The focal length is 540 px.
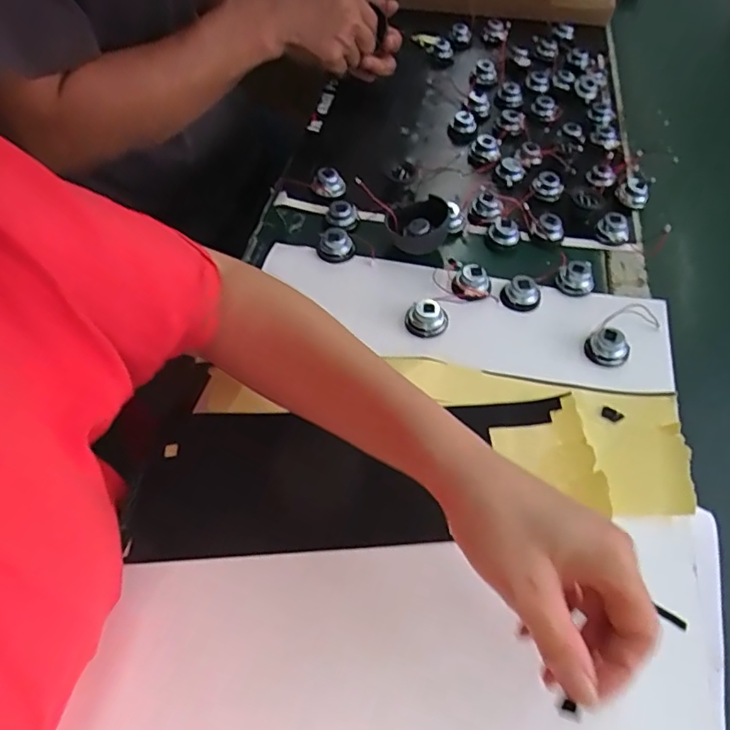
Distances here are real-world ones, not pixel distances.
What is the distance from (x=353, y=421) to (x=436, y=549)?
0.363 ft

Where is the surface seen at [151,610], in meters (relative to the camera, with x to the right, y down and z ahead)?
(-0.136, 0.158, 0.353)

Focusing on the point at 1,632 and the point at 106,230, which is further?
the point at 106,230

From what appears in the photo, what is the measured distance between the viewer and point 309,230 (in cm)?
56.0

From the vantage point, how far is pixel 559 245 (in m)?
0.535

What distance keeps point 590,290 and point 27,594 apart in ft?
1.543

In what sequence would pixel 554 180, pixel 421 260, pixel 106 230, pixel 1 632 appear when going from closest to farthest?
pixel 1 632 < pixel 106 230 < pixel 421 260 < pixel 554 180

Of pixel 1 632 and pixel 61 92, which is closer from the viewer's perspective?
pixel 1 632

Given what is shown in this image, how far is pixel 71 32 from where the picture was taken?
53.9 centimetres

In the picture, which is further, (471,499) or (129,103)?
(129,103)

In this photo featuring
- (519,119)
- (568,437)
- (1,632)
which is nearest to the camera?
(1,632)

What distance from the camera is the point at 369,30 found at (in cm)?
64.2

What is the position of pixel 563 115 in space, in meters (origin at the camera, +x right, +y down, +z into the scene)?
(0.246, -0.306, 0.665)

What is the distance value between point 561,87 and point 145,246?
647mm

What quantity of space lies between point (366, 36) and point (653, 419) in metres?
0.520

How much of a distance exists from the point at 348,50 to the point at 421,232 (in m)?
0.258

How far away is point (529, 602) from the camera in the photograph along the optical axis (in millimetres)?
236

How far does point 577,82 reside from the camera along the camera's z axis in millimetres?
725

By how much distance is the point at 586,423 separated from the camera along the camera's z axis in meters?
0.406

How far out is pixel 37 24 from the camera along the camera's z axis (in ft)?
1.696

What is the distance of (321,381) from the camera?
1.037 feet

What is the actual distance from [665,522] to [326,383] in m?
0.251

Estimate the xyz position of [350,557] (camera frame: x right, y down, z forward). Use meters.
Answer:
(-0.009, 0.129, 0.358)
